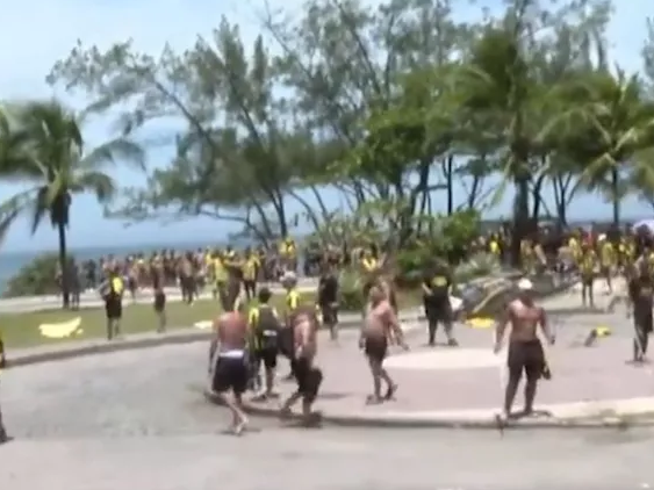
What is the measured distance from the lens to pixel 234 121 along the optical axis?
5852 centimetres

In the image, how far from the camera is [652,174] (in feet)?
160

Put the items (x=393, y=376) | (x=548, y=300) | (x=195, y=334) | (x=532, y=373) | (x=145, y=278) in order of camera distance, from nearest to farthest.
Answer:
1. (x=532, y=373)
2. (x=393, y=376)
3. (x=195, y=334)
4. (x=548, y=300)
5. (x=145, y=278)

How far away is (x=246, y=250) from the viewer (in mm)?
54383

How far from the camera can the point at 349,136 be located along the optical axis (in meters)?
57.0

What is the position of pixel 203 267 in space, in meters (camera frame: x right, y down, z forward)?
(-3.73, 0.69, 52.80)

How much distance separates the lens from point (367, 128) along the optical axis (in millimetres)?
48570

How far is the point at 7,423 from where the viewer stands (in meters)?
21.4

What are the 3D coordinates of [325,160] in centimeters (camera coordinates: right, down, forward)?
(-4, -273, 5663)

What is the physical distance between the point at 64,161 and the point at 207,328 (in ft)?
41.5

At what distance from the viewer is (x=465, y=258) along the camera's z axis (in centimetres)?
4419

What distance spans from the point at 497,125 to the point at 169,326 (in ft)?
41.6

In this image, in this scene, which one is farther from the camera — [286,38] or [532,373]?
[286,38]

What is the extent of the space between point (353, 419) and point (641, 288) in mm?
6530

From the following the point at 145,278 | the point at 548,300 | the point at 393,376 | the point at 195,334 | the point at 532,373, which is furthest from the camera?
the point at 145,278

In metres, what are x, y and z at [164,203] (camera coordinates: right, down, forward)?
(-5.71, -1.45, 61.24)

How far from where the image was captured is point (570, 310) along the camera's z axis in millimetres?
38520

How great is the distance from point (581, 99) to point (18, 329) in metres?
18.1

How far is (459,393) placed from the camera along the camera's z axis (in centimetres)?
2177

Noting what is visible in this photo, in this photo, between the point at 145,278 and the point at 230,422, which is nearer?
the point at 230,422

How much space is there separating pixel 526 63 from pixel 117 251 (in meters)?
33.5

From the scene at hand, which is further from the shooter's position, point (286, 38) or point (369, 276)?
point (286, 38)

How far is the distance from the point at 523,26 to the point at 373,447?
39387 mm
